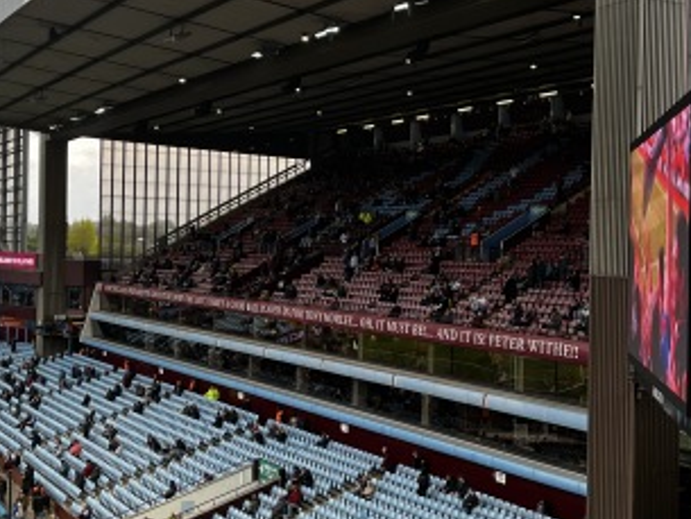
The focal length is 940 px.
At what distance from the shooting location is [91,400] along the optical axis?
4350 cm

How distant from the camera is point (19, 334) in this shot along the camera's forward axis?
210 feet

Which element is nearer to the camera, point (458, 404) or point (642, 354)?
point (642, 354)

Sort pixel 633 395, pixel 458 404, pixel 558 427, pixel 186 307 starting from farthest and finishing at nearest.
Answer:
pixel 186 307
pixel 458 404
pixel 558 427
pixel 633 395

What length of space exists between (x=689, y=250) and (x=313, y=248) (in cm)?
2963

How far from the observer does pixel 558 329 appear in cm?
2220

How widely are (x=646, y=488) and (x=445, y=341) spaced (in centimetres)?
871

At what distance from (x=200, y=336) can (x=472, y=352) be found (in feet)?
60.0

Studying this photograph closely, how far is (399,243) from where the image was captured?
3578cm

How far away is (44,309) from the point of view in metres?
58.3

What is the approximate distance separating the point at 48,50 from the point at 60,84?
6.73 meters

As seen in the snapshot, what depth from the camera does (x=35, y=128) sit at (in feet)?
181

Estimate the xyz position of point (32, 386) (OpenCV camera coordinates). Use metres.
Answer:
(-15.14, 6.16, 46.82)

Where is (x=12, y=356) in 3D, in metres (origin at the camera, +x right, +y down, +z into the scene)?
(-19.90, 5.83, 57.82)

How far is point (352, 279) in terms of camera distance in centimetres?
3457

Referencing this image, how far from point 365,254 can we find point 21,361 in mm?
28595

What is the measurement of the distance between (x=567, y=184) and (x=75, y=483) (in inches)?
763

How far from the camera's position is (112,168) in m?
62.3

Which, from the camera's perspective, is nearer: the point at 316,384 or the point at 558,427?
the point at 558,427

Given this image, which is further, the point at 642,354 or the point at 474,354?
the point at 474,354

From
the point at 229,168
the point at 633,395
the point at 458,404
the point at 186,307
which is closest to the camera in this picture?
the point at 633,395

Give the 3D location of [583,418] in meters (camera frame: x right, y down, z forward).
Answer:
(5.23, 3.48, 20.31)

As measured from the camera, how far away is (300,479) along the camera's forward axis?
27.5 m
